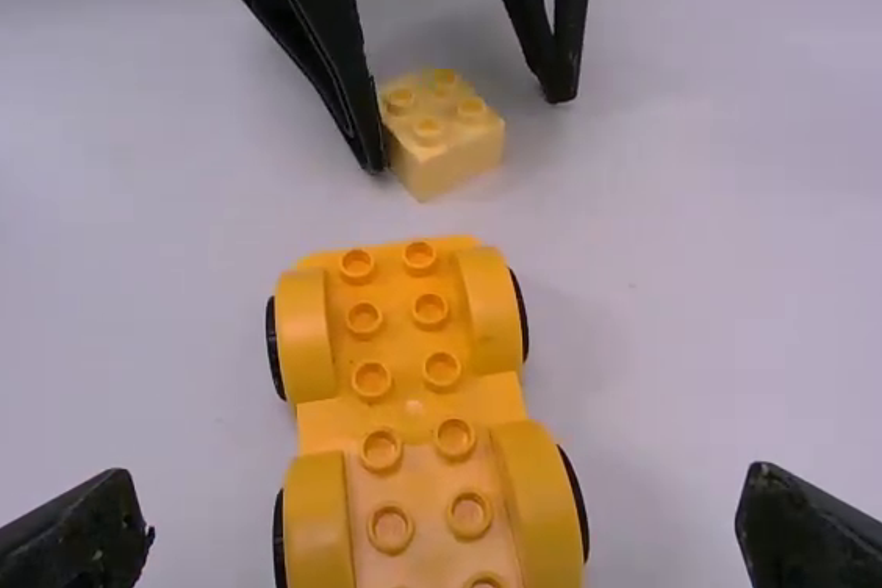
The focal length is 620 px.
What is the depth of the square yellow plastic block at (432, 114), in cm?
20.1
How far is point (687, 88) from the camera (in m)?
0.231
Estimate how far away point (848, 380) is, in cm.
16.5
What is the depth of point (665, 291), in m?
0.180
